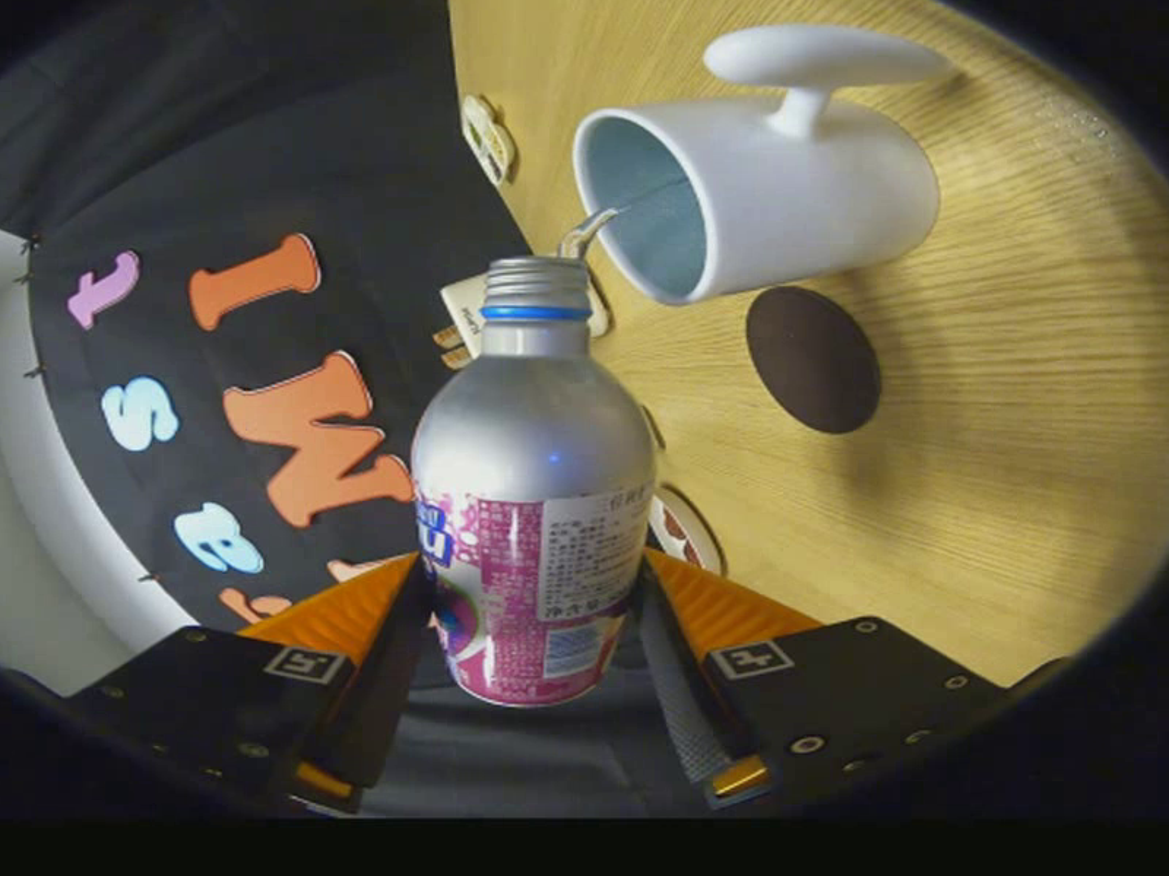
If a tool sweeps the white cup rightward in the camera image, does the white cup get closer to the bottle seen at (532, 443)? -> no
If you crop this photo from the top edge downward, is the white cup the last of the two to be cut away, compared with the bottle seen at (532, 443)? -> no
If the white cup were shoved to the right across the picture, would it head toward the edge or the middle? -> the edge
